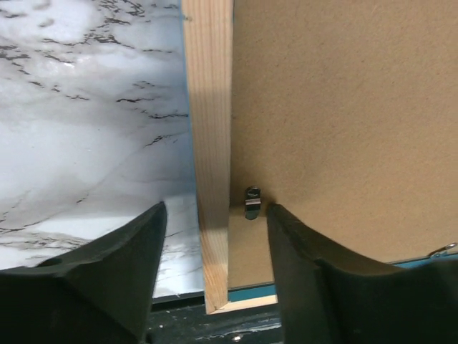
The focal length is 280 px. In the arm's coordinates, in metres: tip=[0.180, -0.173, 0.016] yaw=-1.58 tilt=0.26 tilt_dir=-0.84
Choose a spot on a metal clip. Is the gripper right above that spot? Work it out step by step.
Metal clip: pixel (252, 203)
Spot straight below the gripper: (218, 210)
Offset right in the image ~ 0.018 m
Offset up in the image ~ 0.001 m
Image right, in the arm's axes = (cos(yaw), sin(yaw)) = (cos(-1.58), sin(-1.58)) = (-0.009, -1.000)
Image up, in the arm's axes = (-sin(yaw), cos(yaw)) = (1.000, -0.009)
Move = offset right * image right + offset up * image up = 0.018 * (-0.009, -1.000) + 0.001 * (1.000, -0.009) = (0.001, -0.018) m
Goal = tip + move = (0.180, -0.173) + (0.001, -0.018) = (0.181, -0.191) m
Length of the move = sqrt(0.001**2 + (-0.018)**2) = 0.018 m
Lined up (within 0.02 m)? 0.018 < 0.02, so yes
